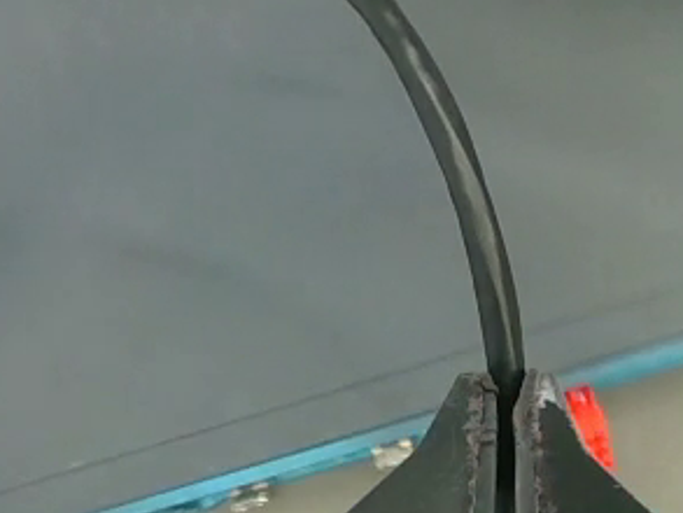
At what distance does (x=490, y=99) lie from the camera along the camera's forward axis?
0.317 metres

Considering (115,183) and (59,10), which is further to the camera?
(59,10)

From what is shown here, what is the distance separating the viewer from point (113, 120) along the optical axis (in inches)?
14.15

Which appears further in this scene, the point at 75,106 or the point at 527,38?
the point at 75,106

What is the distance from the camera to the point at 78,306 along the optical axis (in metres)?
0.342

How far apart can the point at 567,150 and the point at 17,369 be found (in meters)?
0.207

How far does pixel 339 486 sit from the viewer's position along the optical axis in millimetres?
340

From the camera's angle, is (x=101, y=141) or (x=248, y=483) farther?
(x=101, y=141)

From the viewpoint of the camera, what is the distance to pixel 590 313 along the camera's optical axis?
0.941 feet

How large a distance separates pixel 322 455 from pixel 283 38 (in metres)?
0.153

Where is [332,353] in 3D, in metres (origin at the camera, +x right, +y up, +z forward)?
(-0.002, -0.032, 0.309)

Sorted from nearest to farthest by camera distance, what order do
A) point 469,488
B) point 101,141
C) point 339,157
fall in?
point 469,488, point 339,157, point 101,141

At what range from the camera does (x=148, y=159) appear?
35.0cm

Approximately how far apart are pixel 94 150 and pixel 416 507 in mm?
291

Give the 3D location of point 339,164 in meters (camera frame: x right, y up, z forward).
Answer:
(0.000, 0.032, 0.327)

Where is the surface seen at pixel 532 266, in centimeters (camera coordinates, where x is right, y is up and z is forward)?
(6.3, -0.3, 29.7)

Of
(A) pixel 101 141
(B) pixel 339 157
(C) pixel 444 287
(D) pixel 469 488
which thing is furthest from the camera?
(A) pixel 101 141

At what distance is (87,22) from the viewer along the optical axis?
0.375 meters

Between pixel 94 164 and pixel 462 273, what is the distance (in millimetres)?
146

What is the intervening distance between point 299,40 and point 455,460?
26.4 cm

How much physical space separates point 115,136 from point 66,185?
0.99 inches

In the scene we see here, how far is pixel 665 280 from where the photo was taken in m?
0.282

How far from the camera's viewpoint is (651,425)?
12.24 inches
